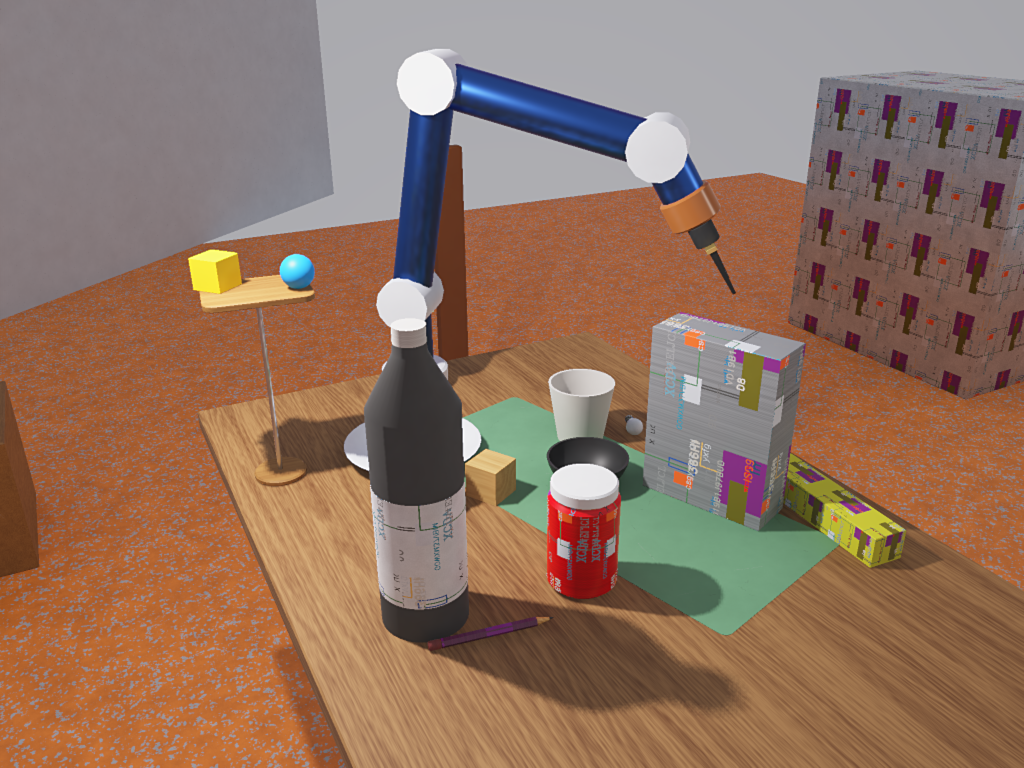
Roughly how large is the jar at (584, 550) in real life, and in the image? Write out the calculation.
Physical size ≈ 13.6 cm
Edge pixels: (584, 464), (584, 598)
Size in pixels = 598 - 464 = 134 px
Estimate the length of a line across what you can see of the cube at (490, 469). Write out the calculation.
Physical size ≈ 6.6 cm
Edge pixels: (490, 450), (490, 503)
Size in pixels = 503 - 450 = 53 px
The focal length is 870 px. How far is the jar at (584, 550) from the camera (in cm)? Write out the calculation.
Distance from the camera = focal length · physical size / size in pixels = 870 · 13.6 / 134 = 88.3 cm
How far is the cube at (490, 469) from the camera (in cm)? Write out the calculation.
Distance from the camera = focal length · physical size / size in pixels = 870 · 6.6 / 53 = 108.3 cm
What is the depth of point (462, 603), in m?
0.853
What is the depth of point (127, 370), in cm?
347.0
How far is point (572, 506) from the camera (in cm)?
85.3
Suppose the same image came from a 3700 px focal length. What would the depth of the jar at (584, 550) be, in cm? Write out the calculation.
Distance from the camera = focal length · physical size / size in pixels = 3700 · 13.6 / 134 = 375.5 cm
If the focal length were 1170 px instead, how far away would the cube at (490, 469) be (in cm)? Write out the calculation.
Distance from the camera = focal length · physical size / size in pixels = 1170 · 6.6 / 53 = 145.7 cm
